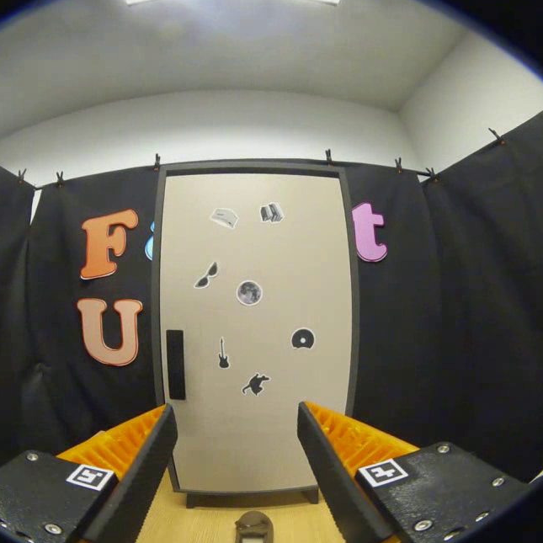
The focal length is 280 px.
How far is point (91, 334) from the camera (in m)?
0.983
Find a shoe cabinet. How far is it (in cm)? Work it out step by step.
Location: (256, 332)
Edges: (157, 328), (357, 328)
Span in pixels = 357 - 157 = 200 px
Physical span ~ 35.8 cm
Depth = focal length * physical span / span in pixels = 280 * 35.8 / 200 = 50.1 cm
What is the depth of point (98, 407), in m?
0.972
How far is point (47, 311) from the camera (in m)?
1.011
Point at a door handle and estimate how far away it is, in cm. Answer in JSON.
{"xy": [175, 364], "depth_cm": 45.2}
